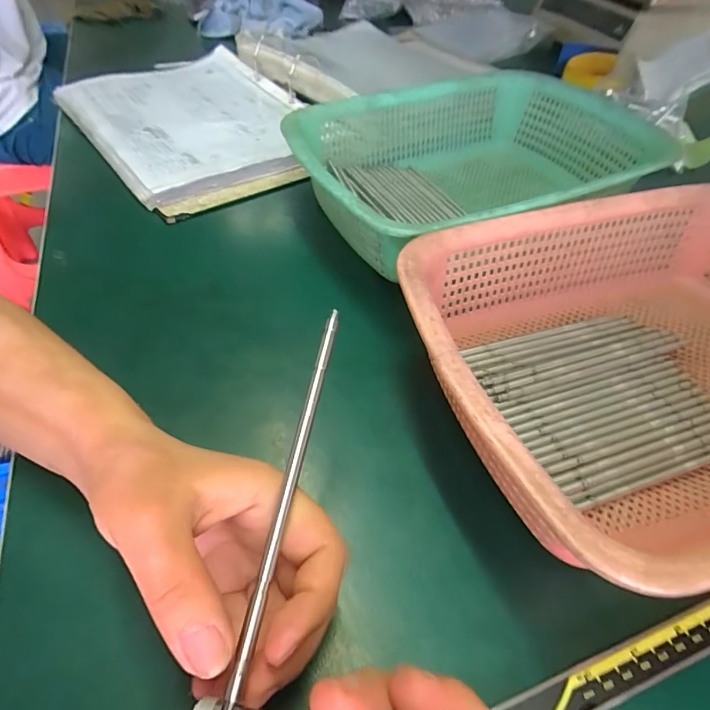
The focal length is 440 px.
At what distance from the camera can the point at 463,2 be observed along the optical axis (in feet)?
2.714

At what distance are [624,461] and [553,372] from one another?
0.213ft

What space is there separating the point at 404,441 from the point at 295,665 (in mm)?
140

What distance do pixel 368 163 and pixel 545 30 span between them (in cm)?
51.6

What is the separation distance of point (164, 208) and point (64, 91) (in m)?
0.266

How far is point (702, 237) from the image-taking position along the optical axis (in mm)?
334

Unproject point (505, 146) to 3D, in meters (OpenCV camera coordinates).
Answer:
(0.169, -0.235, 0.496)

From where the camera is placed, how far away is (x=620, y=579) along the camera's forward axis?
15.2 centimetres

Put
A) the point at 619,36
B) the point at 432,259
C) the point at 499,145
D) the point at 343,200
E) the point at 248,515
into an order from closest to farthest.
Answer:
the point at 248,515, the point at 432,259, the point at 343,200, the point at 499,145, the point at 619,36

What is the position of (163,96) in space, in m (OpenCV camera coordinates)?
(-0.236, -0.318, 0.542)

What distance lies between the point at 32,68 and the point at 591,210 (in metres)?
1.077

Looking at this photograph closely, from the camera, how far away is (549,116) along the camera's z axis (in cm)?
45.6

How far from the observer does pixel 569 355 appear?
11.58 inches

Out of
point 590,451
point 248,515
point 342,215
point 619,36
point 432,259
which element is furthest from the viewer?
point 619,36

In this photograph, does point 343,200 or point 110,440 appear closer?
point 110,440

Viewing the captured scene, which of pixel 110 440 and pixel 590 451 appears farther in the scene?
pixel 590 451

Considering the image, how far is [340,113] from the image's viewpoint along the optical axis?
0.432 metres

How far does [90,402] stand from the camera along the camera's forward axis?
202 millimetres

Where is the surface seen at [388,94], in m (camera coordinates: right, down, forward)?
(0.032, -0.254, 0.429)

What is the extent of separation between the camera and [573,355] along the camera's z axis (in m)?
0.295

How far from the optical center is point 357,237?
13.81 inches

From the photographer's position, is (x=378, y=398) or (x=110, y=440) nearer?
(x=110, y=440)

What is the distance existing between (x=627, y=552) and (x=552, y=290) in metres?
0.226
